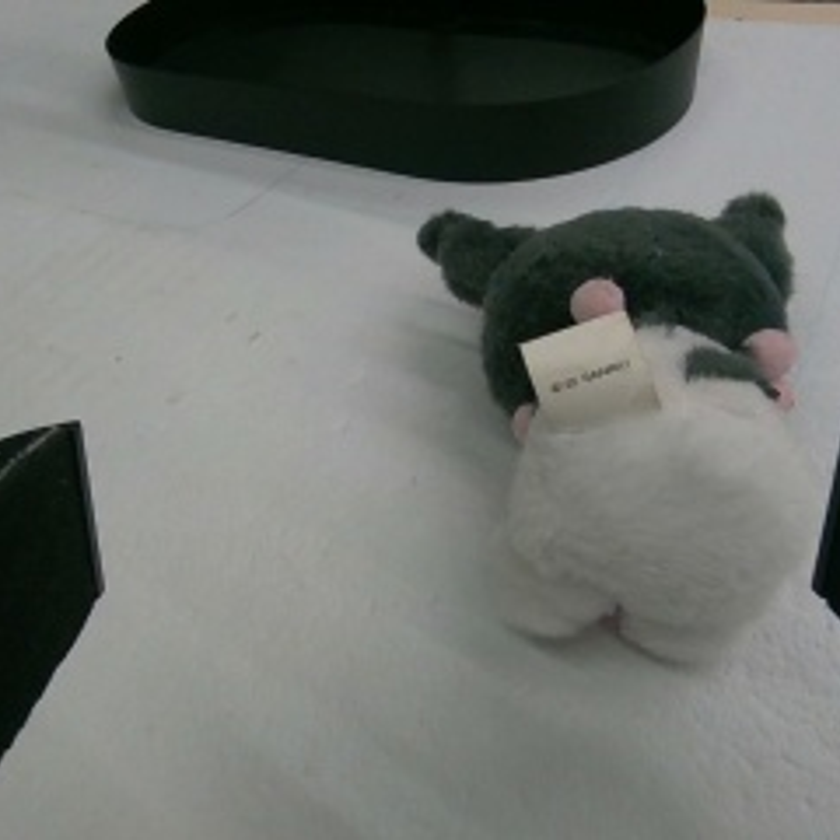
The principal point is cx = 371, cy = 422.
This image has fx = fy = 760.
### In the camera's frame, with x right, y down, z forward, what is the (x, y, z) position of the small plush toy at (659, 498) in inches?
(1.7, 0.5, 4.5)

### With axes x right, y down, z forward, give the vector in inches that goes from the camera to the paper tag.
(1.4, -0.4, 4.7)

